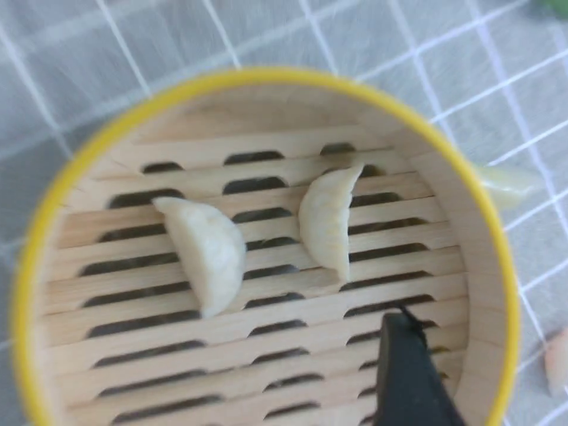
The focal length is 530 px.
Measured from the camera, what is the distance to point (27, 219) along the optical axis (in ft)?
0.887

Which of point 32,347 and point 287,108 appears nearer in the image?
point 32,347

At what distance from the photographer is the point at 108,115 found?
27.9cm

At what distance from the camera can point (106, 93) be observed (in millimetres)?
279

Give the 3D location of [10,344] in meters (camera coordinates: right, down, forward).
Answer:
(-0.135, 0.065, 0.268)

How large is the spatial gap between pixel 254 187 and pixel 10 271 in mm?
127

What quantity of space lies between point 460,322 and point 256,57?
183mm

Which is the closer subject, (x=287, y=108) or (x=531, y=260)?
(x=287, y=108)

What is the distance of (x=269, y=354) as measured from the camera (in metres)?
0.266

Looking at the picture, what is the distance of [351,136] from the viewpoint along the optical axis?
273mm

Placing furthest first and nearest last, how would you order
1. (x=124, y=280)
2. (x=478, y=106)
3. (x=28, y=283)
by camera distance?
(x=478, y=106) → (x=124, y=280) → (x=28, y=283)

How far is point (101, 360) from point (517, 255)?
0.255m

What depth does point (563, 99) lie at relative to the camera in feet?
1.162

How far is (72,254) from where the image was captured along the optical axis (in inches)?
9.40

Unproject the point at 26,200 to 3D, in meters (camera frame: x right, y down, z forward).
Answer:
(-0.128, -0.006, 0.270)

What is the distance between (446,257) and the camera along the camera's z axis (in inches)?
11.22

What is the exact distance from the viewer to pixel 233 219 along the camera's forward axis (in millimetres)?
268

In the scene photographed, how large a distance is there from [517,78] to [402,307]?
183mm

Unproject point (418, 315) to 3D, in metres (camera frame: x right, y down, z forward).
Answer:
(0.071, 0.054, 0.283)

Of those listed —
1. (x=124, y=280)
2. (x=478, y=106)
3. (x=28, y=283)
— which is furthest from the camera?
(x=478, y=106)

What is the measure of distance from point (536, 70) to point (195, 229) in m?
0.254

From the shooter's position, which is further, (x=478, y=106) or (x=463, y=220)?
(x=478, y=106)

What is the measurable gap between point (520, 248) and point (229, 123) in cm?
20.7
